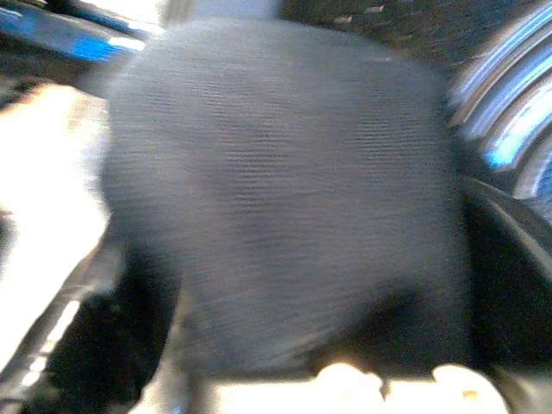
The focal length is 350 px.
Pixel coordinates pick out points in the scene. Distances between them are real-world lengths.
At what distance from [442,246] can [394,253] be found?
0.011 meters

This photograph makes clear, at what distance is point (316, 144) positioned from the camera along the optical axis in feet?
0.214

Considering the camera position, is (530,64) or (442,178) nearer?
(442,178)

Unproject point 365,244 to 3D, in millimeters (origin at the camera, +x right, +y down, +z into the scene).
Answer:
(16, 7, 61)

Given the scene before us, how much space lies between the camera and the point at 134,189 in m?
0.062

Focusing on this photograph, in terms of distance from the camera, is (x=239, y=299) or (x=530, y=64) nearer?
(x=239, y=299)

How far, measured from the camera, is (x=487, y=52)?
1.473 ft

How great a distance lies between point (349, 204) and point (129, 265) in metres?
0.041

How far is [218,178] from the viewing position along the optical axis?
0.060 m

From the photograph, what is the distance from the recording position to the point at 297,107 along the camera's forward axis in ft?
0.222

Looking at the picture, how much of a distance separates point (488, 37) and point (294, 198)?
1.663 ft

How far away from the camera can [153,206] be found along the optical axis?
0.200 feet

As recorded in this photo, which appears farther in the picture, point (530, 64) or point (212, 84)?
point (530, 64)

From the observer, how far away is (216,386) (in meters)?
0.055

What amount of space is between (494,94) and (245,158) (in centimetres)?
53.3

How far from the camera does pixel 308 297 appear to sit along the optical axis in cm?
5.8

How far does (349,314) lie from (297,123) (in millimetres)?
36

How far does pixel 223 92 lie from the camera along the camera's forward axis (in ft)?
0.221

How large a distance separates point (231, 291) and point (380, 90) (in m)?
0.051

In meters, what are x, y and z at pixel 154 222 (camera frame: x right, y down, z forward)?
(-0.021, 0.003, 0.061)

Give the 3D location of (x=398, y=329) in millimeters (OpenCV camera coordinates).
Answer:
(22, 23, 62)
